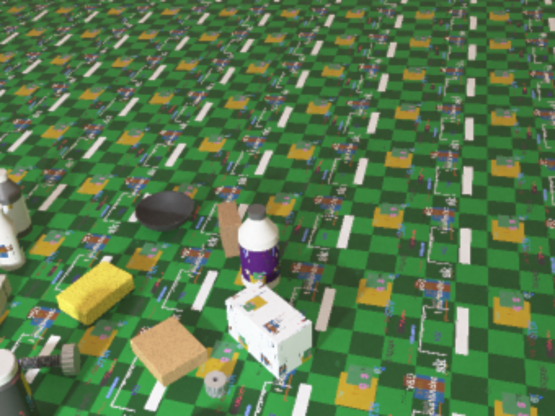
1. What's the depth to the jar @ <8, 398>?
833 millimeters
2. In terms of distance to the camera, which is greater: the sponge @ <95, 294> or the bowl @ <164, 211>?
The bowl
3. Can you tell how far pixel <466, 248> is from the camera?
1223 millimeters
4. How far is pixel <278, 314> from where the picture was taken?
996 millimeters
